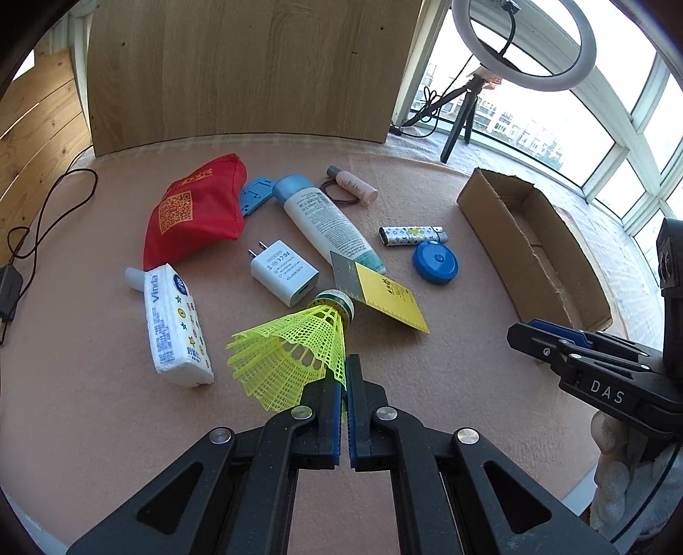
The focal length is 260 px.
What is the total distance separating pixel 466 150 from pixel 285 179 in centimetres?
45.2

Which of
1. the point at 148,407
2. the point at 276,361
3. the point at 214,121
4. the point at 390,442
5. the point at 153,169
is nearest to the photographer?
the point at 390,442

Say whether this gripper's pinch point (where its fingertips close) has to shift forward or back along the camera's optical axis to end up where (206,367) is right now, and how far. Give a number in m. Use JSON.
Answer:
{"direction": "forward", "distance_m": 0.020}

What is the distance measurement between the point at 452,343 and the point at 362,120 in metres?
0.356

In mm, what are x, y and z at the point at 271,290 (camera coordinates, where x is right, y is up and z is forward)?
(-58, 0, 208)

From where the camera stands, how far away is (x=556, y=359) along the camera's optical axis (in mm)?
104

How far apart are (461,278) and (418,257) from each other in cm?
6.0

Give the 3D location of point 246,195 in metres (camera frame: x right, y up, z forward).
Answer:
(-0.105, 0.104, 0.258)

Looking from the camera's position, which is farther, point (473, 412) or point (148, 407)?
point (473, 412)

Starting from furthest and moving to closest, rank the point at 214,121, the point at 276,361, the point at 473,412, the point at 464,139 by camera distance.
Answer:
the point at 464,139 → the point at 214,121 → the point at 473,412 → the point at 276,361

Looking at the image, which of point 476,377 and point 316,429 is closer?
point 316,429

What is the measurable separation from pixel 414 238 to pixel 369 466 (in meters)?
0.240

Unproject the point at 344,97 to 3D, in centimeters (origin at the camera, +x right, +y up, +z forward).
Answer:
(0.2, 29.6, 32.4)

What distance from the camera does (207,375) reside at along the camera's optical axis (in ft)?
0.501

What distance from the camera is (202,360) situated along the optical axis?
14.6 cm

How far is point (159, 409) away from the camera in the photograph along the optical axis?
14.5 cm

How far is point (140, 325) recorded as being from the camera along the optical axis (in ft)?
0.564

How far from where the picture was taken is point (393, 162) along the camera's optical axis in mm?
360

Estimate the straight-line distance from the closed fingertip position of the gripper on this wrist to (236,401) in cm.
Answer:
9.4

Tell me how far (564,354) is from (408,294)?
0.142m

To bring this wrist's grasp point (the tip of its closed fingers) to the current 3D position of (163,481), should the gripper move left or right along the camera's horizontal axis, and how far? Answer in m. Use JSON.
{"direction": "left", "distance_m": 0.045}

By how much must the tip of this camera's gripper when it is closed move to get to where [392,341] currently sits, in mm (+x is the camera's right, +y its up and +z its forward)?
(42, -8, 82)

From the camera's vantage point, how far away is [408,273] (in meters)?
0.253

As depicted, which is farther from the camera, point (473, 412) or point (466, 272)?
point (466, 272)

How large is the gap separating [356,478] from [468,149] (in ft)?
2.067

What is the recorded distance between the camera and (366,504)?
0.141 m

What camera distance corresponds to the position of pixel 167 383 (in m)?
0.157
